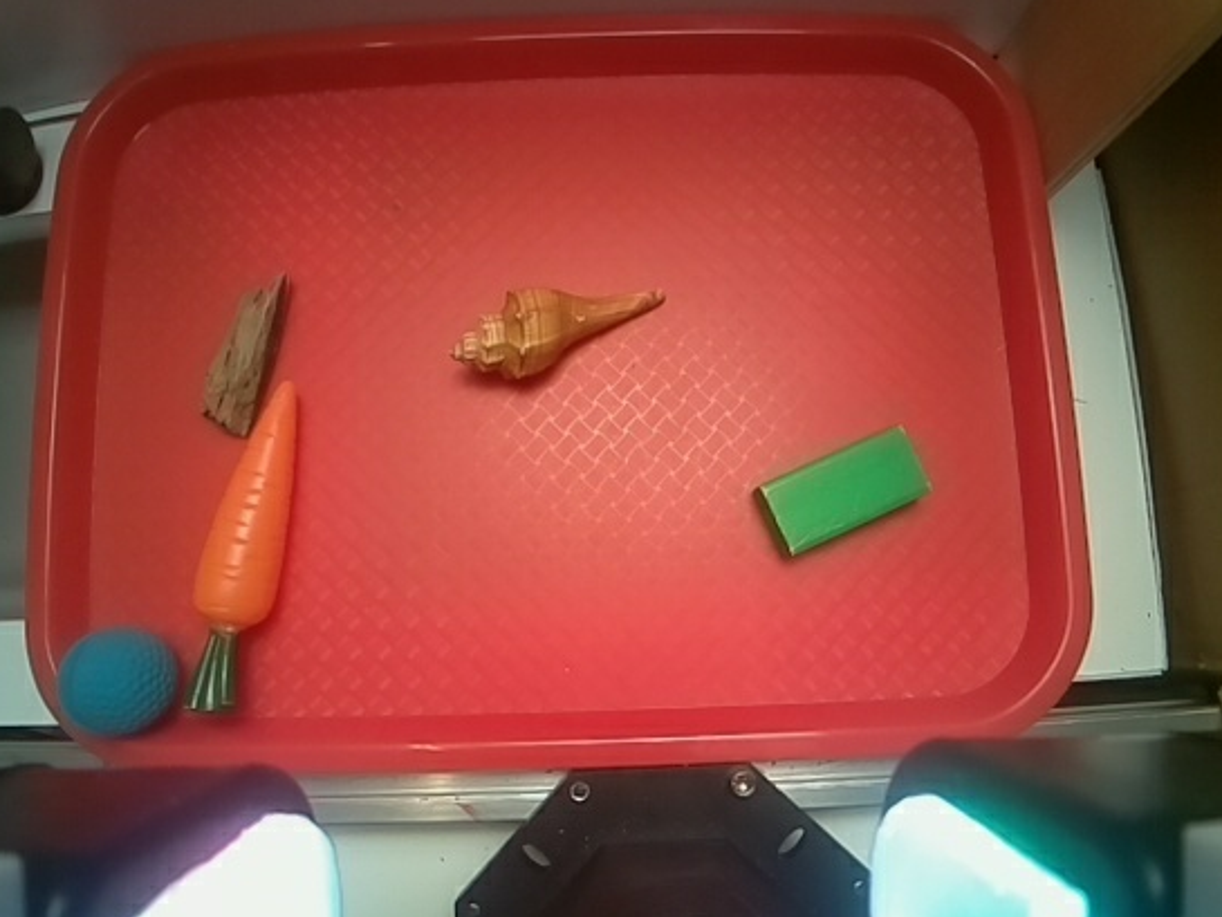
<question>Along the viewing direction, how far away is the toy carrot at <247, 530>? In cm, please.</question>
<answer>Approx. 30.0 cm.</answer>
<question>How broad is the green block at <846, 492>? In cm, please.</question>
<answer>Approx. 3.3 cm.</answer>
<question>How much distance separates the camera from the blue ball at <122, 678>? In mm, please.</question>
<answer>Approx. 286 mm.</answer>
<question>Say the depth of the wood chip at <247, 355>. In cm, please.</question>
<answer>Approx. 31.6 cm.</answer>
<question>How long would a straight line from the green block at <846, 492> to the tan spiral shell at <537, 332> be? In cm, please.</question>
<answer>Approx. 14.5 cm.</answer>
